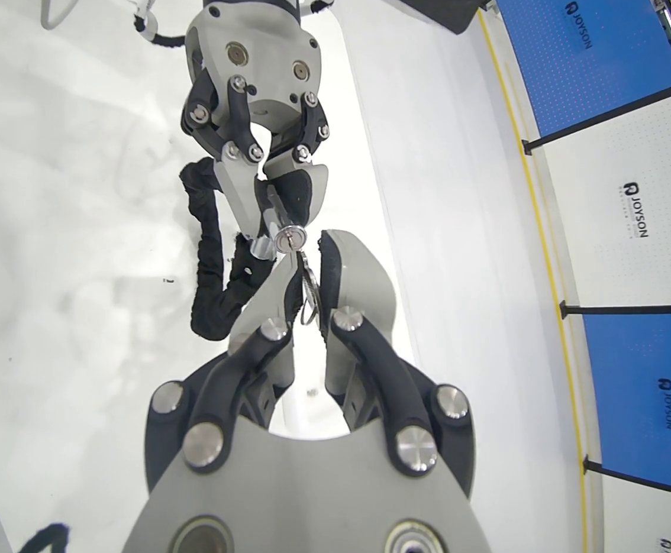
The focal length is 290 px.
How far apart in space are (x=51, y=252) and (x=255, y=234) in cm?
27.9

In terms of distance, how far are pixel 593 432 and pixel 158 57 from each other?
387.6 centimetres

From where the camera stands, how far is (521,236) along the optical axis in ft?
7.352

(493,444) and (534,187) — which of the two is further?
(534,187)

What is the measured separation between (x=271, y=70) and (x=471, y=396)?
1.910 meters

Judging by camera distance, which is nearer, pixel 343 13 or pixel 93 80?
pixel 93 80

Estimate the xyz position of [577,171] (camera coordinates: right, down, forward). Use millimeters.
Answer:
(2042, -878, 2289)

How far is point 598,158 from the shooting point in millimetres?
2152

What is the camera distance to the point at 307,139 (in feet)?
0.549

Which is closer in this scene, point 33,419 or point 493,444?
point 33,419

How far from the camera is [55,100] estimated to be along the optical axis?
26.8cm

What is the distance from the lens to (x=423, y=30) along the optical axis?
1726 mm

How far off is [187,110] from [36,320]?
0.301 m

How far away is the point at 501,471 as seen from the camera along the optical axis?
5.906 ft

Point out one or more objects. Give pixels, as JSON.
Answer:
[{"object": "key ring", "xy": [310, 293]}, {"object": "black cable", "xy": [210, 282]}]

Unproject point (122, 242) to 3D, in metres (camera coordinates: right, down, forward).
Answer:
(-0.251, -0.039, 0.311)

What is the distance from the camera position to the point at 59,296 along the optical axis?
0.908ft

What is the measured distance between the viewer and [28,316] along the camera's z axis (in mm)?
261
